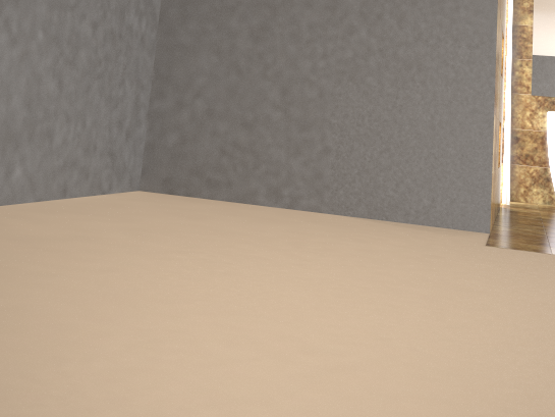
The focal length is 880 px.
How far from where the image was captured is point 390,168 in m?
5.82

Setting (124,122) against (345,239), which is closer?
(345,239)

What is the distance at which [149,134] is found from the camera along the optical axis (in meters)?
6.23

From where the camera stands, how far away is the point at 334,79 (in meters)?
5.87

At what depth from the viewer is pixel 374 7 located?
18.9 feet

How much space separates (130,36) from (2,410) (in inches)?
171

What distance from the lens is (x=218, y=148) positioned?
611 cm

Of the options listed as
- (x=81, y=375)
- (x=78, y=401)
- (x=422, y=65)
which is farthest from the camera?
(x=422, y=65)

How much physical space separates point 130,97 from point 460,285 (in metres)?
3.04

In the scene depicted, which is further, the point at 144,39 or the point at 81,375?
the point at 144,39

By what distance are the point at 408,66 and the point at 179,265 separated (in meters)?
2.87

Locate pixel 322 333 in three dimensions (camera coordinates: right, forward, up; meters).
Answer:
(0.12, 2.52, -0.31)

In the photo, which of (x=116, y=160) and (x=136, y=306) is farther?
(x=116, y=160)

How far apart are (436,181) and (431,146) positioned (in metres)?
0.22

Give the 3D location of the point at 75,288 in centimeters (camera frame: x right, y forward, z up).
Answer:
(-60, 278, -22)

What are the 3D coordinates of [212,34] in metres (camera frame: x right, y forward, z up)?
(-0.45, 6.07, 1.17)

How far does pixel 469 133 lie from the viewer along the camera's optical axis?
5.67m

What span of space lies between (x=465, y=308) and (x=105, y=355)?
4.64ft

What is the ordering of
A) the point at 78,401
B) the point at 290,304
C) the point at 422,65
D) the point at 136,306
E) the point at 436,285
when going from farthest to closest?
1. the point at 422,65
2. the point at 436,285
3. the point at 290,304
4. the point at 136,306
5. the point at 78,401

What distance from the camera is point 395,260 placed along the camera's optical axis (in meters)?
4.08

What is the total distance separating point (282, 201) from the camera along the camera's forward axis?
6.01m

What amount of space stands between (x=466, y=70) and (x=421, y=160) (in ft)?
2.09

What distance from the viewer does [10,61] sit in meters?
4.45
